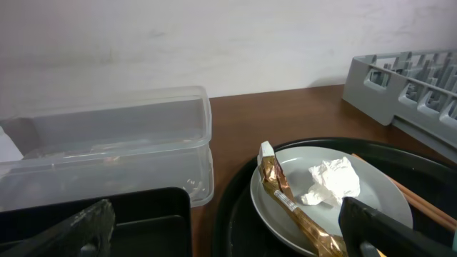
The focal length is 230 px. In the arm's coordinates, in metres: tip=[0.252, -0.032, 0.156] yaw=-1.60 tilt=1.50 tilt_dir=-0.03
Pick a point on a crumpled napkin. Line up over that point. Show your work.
Crumpled napkin: at (330, 180)
Spot straight below the gripper: below the image
Offset right in the image ≈ 0.124 m
Offset up in the image ≈ 0.155 m
Image right, in the arm's axes = (cos(yaw), sin(yaw)) = (cos(-1.60), sin(-1.60)) = (-0.029, -1.000)
Image up, in the arm's axes = (-sin(yaw), cos(yaw)) = (1.000, -0.029)
Move = offset right · image right + offset up · image up = 0.124 · (-0.029, -1.000) + 0.155 · (1.000, -0.029) = (0.151, -0.128) m
Target = tip + move = (0.252, -0.032) + (0.151, -0.128) = (0.403, -0.160) m
Distance to move = √(0.151² + (-0.128)²) = 0.198 m
Lined up before the move (within 0.02 m)? 0.198 ≥ 0.02, so no
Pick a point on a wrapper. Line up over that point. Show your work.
Wrapper: at (281, 192)
Spot straight below the gripper: below the image
Offset right in the image ≈ 0.061 m
Offset up in the image ≈ 0.144 m
Image right, in the arm's axes = (cos(yaw), sin(yaw)) = (cos(-1.60), sin(-1.60)) = (-0.029, -1.000)
Image up, in the arm's axes = (-sin(yaw), cos(yaw)) = (1.000, -0.029)
Move = offset right · image right + offset up · image up = 0.061 · (-0.029, -1.000) + 0.144 · (1.000, -0.029) = (0.142, -0.065) m
Target = tip + move = (0.252, -0.032) + (0.142, -0.065) = (0.394, -0.097) m
Distance to move = √(0.142² + (-0.065)²) = 0.156 m
Lined up before the move (within 0.02 m)? 0.156 ≥ 0.02, so no
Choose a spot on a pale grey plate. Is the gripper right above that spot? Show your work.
Pale grey plate: at (381, 193)
Spot straight below the gripper: below the image
Offset right in the image ≈ 0.199 m
Offset up in the image ≈ 0.157 m
Image right, in the arm's axes = (cos(yaw), sin(yaw)) = (cos(-1.60), sin(-1.60)) = (-0.029, -1.000)
Image up, in the arm's axes = (-sin(yaw), cos(yaw)) = (1.000, -0.029)
Move = offset right · image right + offset up · image up = 0.199 · (-0.029, -1.000) + 0.157 · (1.000, -0.029) = (0.151, -0.204) m
Target = tip + move = (0.252, -0.032) + (0.151, -0.204) = (0.403, -0.236) m
Distance to move = √(0.151² + (-0.204)²) = 0.254 m
Lined up (within 0.02 m)? 0.254 ≥ 0.02, so no
